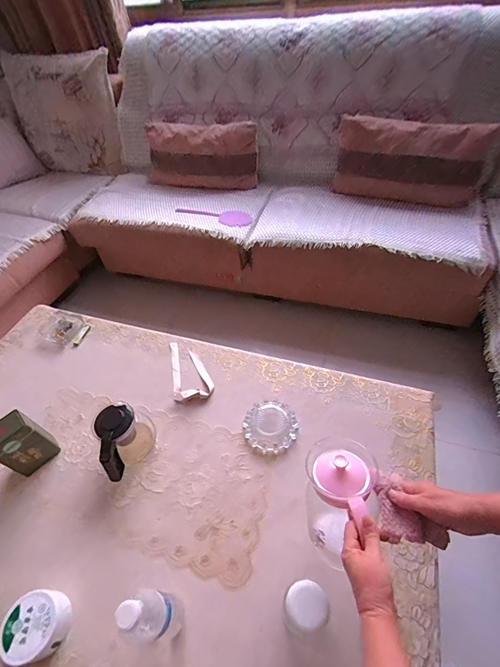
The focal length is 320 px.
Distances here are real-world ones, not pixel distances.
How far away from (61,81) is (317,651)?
2360mm

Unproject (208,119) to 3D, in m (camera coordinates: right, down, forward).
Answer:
(-0.215, -1.104, 1.674)

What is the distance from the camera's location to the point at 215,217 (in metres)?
1.509

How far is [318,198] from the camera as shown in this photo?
160.9 centimetres

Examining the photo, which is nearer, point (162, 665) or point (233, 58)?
point (162, 665)

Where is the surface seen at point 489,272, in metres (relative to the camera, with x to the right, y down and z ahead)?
(0.885, -0.227, 1.200)

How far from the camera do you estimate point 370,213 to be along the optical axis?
145.5cm

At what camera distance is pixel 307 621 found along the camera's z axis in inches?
18.63

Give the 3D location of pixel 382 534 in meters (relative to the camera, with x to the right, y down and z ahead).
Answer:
(0.183, 0.278, 0.449)

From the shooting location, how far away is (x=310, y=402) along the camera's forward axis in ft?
2.665

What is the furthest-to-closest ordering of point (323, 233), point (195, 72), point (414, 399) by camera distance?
point (195, 72) → point (323, 233) → point (414, 399)

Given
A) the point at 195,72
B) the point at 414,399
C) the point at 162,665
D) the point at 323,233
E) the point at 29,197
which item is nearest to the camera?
the point at 162,665

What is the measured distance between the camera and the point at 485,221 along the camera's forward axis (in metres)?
1.370

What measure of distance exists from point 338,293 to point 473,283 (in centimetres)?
51.6

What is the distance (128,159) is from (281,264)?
1.139m

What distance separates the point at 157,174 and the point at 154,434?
1521mm

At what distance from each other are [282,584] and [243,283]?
50.96 inches

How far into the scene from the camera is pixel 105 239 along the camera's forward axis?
1657 millimetres

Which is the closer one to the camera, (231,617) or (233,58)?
(231,617)

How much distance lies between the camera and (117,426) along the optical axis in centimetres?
73.9

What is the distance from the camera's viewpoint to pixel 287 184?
5.702 feet

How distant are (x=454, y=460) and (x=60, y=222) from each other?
79.57 inches

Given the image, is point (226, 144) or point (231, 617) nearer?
point (231, 617)
